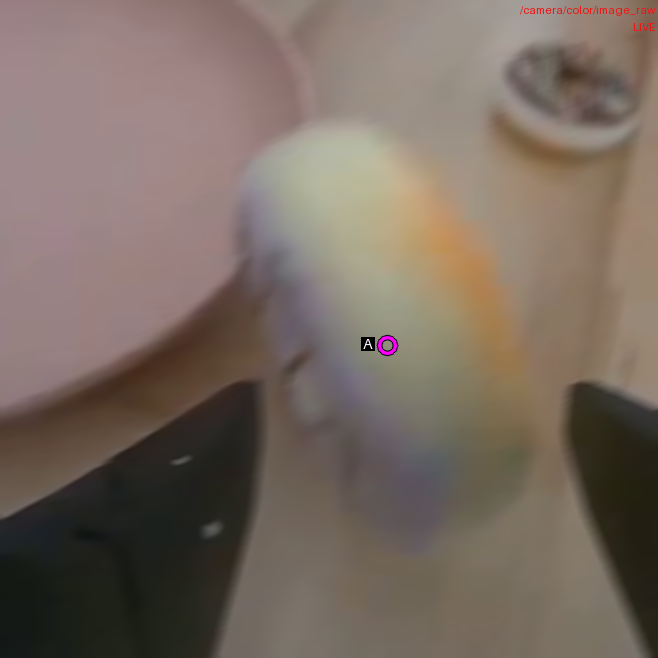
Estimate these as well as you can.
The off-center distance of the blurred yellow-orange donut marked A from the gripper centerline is 0.7 centimeters left.
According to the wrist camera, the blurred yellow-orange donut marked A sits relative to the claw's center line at 1.4 centimeters up.
